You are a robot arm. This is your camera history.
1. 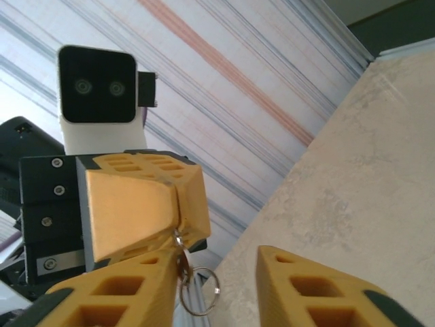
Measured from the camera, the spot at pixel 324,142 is sixty-two centimetres away.
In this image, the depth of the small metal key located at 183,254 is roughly nine centimetres.
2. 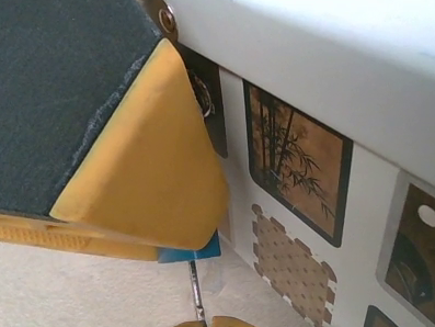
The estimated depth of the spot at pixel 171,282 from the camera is seventeen centimetres.
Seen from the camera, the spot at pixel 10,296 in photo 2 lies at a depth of seventeen centimetres.
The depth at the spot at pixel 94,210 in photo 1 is ten centimetres.
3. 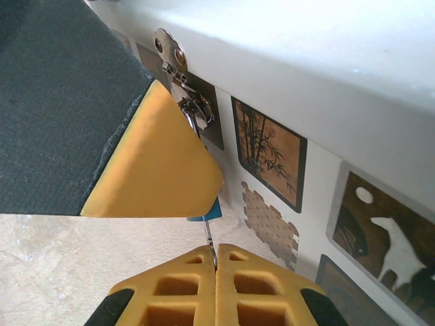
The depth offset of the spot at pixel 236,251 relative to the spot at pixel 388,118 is five centimetres.
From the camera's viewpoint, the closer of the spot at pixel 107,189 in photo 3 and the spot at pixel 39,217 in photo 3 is the spot at pixel 107,189 in photo 3.
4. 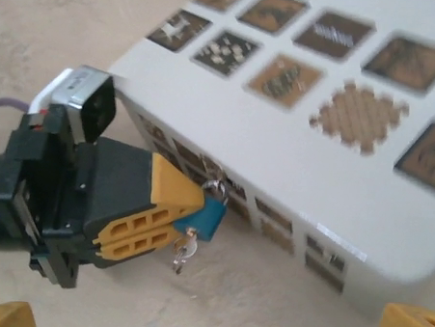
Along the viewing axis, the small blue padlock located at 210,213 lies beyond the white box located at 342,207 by four centimetres.
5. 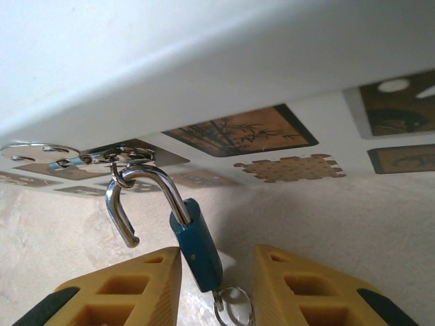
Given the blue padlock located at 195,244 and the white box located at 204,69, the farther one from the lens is the blue padlock.
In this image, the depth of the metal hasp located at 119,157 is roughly eight centimetres.
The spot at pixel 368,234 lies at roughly eight centimetres from the camera.
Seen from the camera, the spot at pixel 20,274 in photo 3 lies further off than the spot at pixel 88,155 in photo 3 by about thirteen centimetres.
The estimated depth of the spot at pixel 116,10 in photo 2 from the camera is seven centimetres.
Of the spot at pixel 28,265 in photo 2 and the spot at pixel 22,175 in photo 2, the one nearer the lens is the spot at pixel 22,175 in photo 2.
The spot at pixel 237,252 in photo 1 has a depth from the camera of sixty-five centimetres.
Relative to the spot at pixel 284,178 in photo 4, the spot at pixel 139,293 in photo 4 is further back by seven centimetres.
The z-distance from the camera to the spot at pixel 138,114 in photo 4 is twenty-seven centimetres.
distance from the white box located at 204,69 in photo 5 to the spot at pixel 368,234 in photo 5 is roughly eight centimetres
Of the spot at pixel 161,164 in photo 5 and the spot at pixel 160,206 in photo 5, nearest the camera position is the spot at pixel 161,164 in photo 5.
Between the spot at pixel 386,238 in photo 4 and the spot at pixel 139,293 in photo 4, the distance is seventeen centimetres.
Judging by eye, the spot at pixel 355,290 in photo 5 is six centimetres from the camera.
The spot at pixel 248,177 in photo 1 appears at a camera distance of seventy-two centimetres.
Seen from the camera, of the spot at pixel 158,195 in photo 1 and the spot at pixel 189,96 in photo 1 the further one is the spot at pixel 189,96 in photo 1.
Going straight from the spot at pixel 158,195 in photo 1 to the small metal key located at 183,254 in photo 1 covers two centimetres.
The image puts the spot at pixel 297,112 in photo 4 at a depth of twenty-two centimetres.
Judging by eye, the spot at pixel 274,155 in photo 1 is seventy-two centimetres from the camera.
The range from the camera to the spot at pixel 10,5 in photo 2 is seven centimetres.
